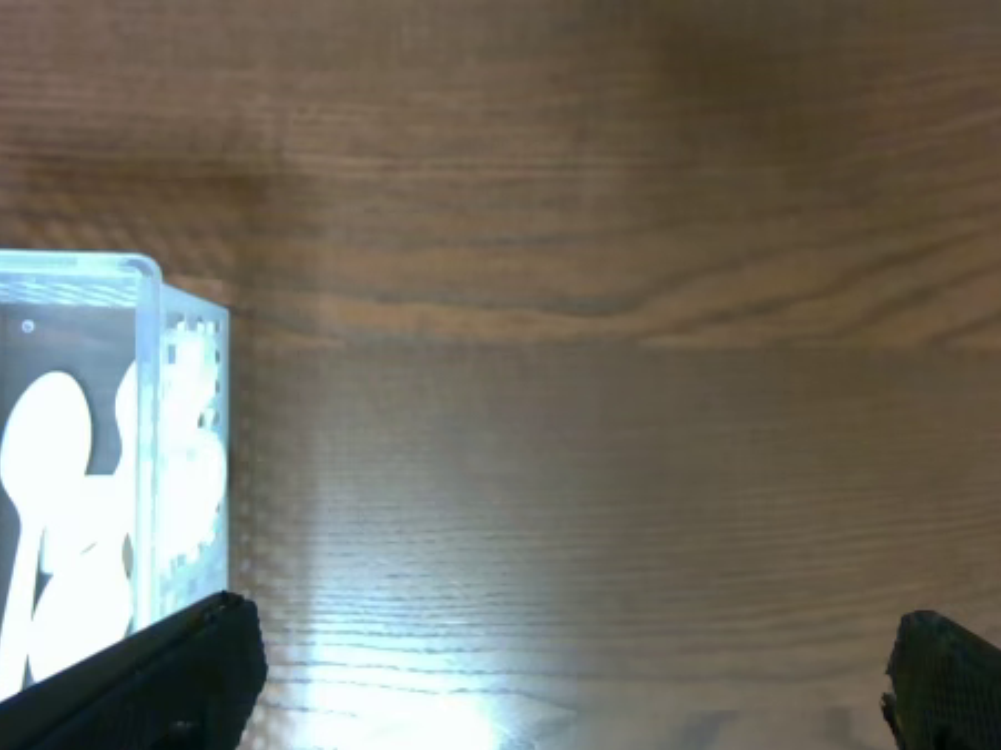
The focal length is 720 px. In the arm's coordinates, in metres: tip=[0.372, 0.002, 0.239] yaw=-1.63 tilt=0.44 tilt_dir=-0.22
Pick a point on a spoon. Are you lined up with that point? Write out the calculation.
Spoon: pixel (47, 440)
Going straight down, the gripper lands at: (533, 472)
Gap right in the picture ≈ -0.221 m
Gap up in the picture ≈ 0.015 m
Picture right, in the arm's axes = (cos(yaw), sin(yaw)) = (cos(-1.63), sin(-1.63)) = (-0.059, -0.998)
Picture up, in the arm's axes = (-sin(yaw), cos(yaw)) = (0.998, -0.059)
Move = gap right × picture right + gap up × picture up = -0.221 × (-0.059, -0.998) + 0.015 × (0.998, -0.059) = (0.028, 0.220) m
Goal = tip + move = (0.372, 0.002) + (0.028, 0.220) = (0.400, 0.222) m
Distance to move = √(0.028² + 0.220²) = 0.222 m
Lined up (within 0.02 m)? 0.222 ≥ 0.02, so no
